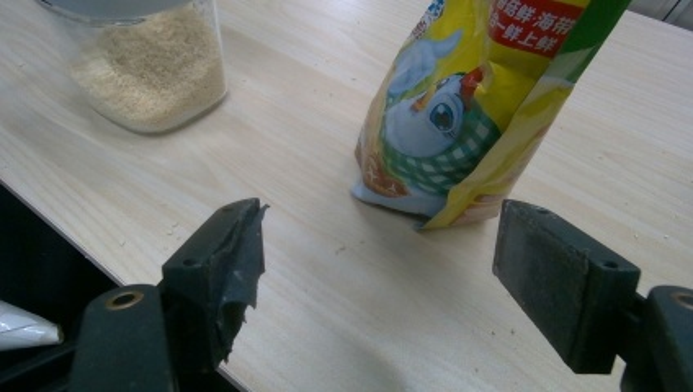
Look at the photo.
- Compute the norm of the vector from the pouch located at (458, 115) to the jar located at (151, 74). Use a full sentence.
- Going straight from the pouch located at (458, 115) to the jar located at (151, 74) covers 160 millimeters.
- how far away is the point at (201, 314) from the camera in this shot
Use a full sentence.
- From where the picture was taken, the point at (201, 314) is about 65 millimeters away.
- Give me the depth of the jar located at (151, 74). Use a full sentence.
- The jar located at (151, 74) appears at a camera distance of 184 millimeters.
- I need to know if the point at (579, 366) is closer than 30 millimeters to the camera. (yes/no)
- no
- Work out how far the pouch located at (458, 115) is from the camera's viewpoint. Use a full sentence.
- The depth of the pouch located at (458, 115) is 110 millimeters.
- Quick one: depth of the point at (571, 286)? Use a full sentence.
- The point at (571, 286) appears at a camera distance of 72 millimeters.
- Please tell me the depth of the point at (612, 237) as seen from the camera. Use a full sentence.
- Relative to the camera, the point at (612, 237) sits at a depth of 199 millimeters.
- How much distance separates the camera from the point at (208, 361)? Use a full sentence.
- From where the picture was taken, the point at (208, 361) is about 66 millimeters away.
